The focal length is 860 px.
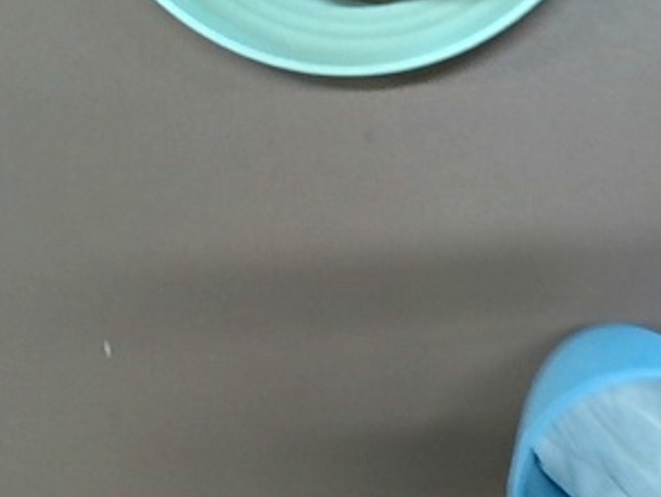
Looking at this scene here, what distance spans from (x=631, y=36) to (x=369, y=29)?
0.097 m

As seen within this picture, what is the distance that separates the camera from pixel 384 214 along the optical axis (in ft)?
1.107

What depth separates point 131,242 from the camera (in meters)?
0.360

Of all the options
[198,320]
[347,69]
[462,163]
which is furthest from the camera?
[198,320]

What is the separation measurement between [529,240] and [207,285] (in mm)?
129

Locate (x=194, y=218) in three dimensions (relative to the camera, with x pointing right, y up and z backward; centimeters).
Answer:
(-5.2, 1.1, -35.3)

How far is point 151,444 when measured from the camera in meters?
0.373

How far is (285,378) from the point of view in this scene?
356 millimetres

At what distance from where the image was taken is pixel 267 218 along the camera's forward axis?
34.7 centimetres

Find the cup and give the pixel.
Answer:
(648, 478)

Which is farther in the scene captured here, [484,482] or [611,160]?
[484,482]

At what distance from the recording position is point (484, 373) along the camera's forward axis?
0.339m

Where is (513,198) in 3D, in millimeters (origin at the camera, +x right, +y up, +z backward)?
(70, 19, -326)

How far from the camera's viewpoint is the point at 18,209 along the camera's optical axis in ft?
1.205

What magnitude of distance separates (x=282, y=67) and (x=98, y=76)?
0.085m

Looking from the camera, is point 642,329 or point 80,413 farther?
point 80,413

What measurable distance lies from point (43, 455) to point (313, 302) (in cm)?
13.5

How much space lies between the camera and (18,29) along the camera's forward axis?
35.6 cm
